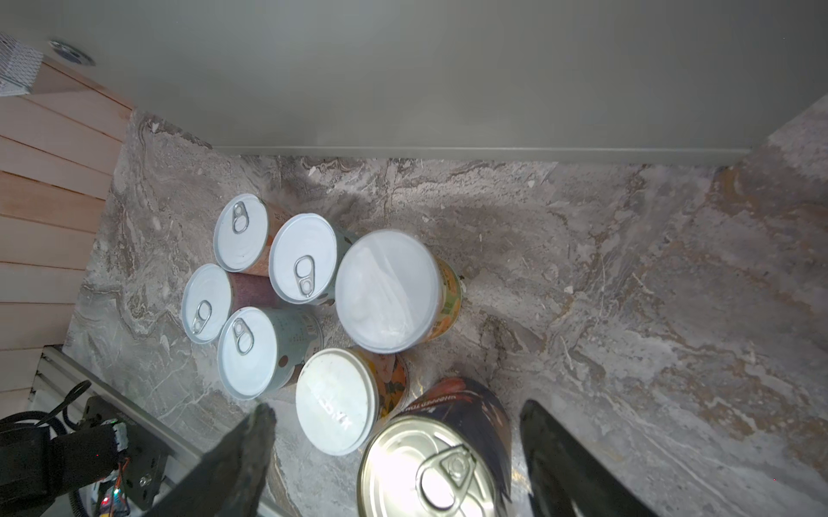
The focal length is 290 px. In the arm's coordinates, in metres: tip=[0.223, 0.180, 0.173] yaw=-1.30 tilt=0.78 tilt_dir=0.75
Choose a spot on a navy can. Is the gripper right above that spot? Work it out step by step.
Navy can: at (435, 467)
Spot straight below the gripper: (472, 356)
Offset right in the picture ≈ -0.003 m
Offset up in the picture ≈ -0.037 m
Picture right, in the arm's axes = (cos(yaw), sin(yaw)) = (cos(-1.30), sin(-1.30)) = (0.267, -0.964)
Picture up, in the arm's axes = (-sin(yaw), cos(yaw)) = (0.964, 0.267)
Move = offset right * picture right + offset up * picture up = -0.003 * (0.267, -0.964) + (-0.037) * (0.964, 0.267) = (-0.036, -0.007) m
Target = tip + move = (0.223, 0.180) + (-0.036, -0.007) = (0.187, 0.173) m
Length of the move = sqrt((-0.036)^2 + (-0.007)^2) = 0.037 m
Lined up (within 0.02 m)? 0.037 >= 0.02, so no
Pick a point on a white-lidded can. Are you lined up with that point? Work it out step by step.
White-lidded can: at (265, 340)
Spot straight below the gripper: (472, 356)
Offset right in the picture ≈ -0.167 m
Offset up in the picture ≈ 0.013 m
Picture right, in the arm's axes = (cos(yaw), sin(yaw)) = (cos(-1.30), sin(-1.30)) = (0.267, -0.964)
Picture up, in the arm's axes = (-sin(yaw), cos(yaw)) = (0.964, 0.267)
Move = offset right * picture right + offset up * picture up = -0.167 * (0.267, -0.964) + 0.013 * (0.964, 0.267) = (-0.032, 0.164) m
Target = tip + move = (0.223, 0.180) + (-0.032, 0.164) = (0.191, 0.344) m
Length of the move = sqrt((-0.032)^2 + 0.164^2) = 0.167 m
Lined up (within 0.02 m)? 0.167 >= 0.02, so no
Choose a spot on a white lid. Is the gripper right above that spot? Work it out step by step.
White lid: at (389, 298)
Spot straight below the gripper: (472, 356)
Offset right in the picture ≈ -0.036 m
Offset up in the picture ≈ 0.041 m
Picture right, in the arm's axes = (cos(yaw), sin(yaw)) = (cos(-1.30), sin(-1.30)) = (0.267, -0.964)
Picture up, in the arm's axes = (-sin(yaw), cos(yaw)) = (0.964, 0.267)
Move = offset right * picture right + offset up * picture up = -0.036 * (0.267, -0.964) + 0.041 * (0.964, 0.267) = (0.030, 0.046) m
Target = tip + move = (0.223, 0.180) + (0.030, 0.046) = (0.253, 0.226) m
Length of the move = sqrt(0.030^2 + 0.046^2) = 0.055 m
Lined up (within 0.02 m)? 0.055 >= 0.02, so no
